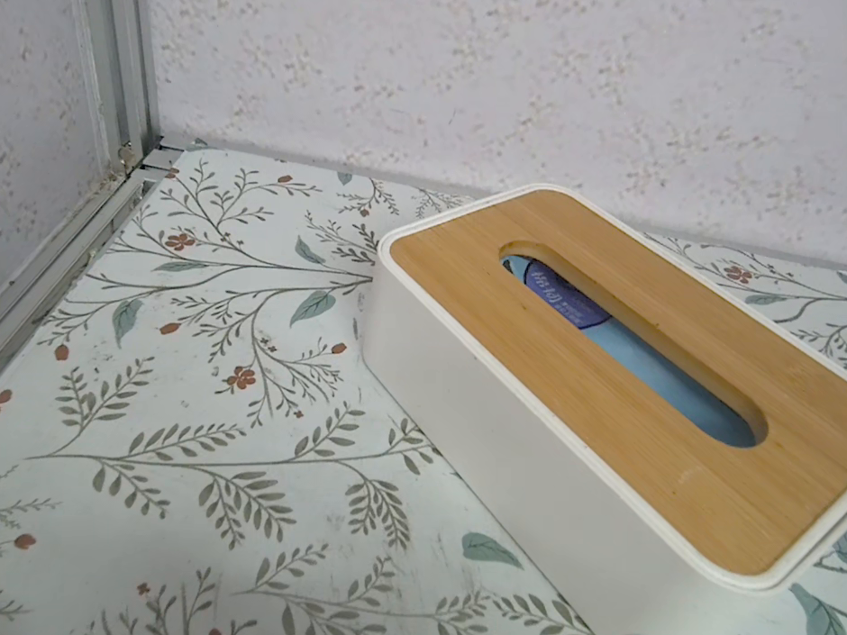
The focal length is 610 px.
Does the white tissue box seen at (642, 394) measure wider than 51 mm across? Yes
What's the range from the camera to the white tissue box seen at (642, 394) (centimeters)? Looks like 19.9 cm.
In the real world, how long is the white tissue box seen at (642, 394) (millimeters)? It comes to about 172 mm.
